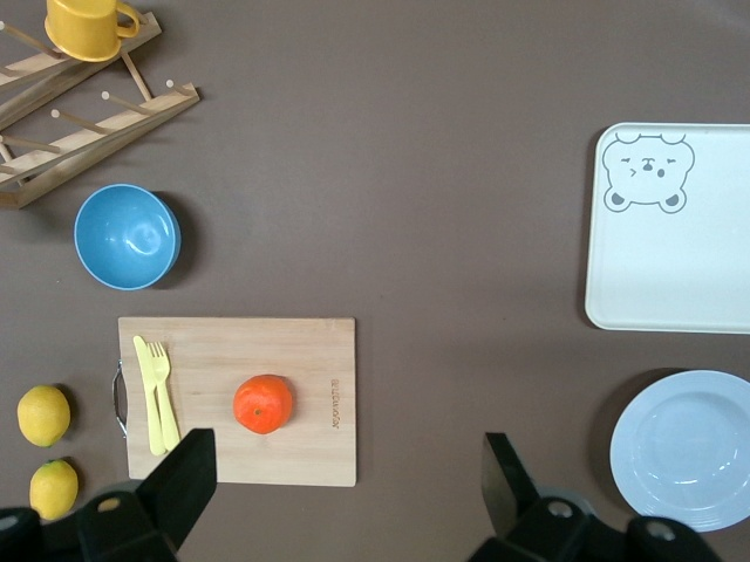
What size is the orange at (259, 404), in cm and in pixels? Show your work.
Physical span ≈ 7.4 cm
Edge pixels: (233, 404), (292, 404)
Span in the image = 292 − 233 = 59 px
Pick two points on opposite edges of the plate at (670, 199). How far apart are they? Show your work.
Physical span ≈ 26.5 cm
Edge pixels: (667, 330), (671, 124)
Span in the image = √((671 − 667)² + (330 − 124)²) = 206 px
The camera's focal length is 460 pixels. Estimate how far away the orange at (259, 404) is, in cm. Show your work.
Distance = focal length × physical span / span in the image = 460 × 7.4 / 59 = 57.7 cm
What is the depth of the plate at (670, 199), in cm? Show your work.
Distance = focal length × physical span / span in the image = 460 × 26.5 / 206 = 59.2 cm
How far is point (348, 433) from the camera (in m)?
0.626
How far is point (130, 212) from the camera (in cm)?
59.9
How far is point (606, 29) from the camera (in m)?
0.564
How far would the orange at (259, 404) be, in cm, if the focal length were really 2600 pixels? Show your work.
Distance = focal length × physical span / span in the image = 2600 × 7.4 / 59 = 326.1 cm
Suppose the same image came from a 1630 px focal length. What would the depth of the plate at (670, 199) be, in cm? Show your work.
Distance = focal length × physical span / span in the image = 1630 × 26.5 / 206 = 209.7 cm
